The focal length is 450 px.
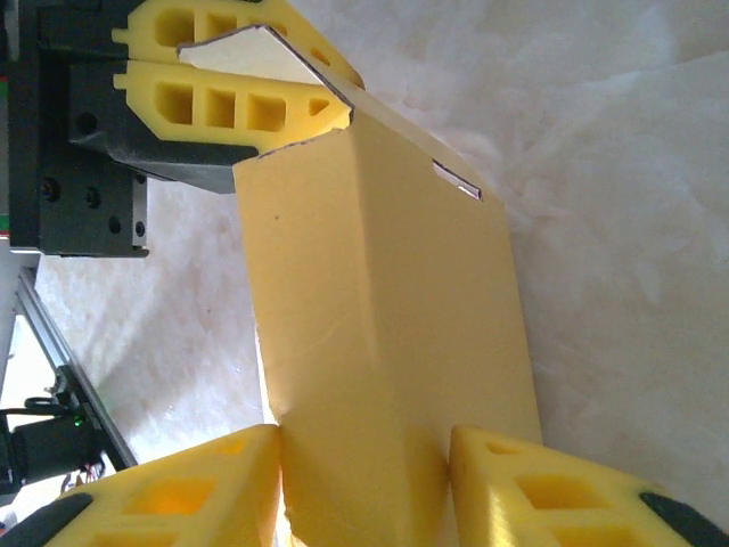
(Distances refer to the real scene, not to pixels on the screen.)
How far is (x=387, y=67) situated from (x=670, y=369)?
202 mm

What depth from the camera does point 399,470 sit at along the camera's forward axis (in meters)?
0.078

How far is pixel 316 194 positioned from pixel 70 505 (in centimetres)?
6.1

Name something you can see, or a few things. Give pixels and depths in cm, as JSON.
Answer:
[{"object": "folded yellow wall", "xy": [376, 296], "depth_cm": 8.1}]

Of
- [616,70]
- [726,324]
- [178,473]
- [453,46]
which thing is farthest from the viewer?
[453,46]

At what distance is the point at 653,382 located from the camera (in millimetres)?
173

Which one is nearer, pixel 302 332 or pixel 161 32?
pixel 302 332

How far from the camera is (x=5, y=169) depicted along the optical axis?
124 mm

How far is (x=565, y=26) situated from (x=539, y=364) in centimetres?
14.8

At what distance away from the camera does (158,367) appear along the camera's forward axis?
407 mm

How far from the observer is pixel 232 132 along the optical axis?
0.120m

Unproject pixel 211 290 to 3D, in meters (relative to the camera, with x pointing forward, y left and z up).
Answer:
(0.355, 0.122, -0.009)

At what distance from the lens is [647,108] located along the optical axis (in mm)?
174

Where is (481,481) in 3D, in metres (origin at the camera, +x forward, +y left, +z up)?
(0.071, -0.019, -0.033)

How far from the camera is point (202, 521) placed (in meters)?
0.058

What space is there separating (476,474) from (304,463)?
3.2 cm

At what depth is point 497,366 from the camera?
0.470 feet

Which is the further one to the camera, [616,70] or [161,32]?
[616,70]
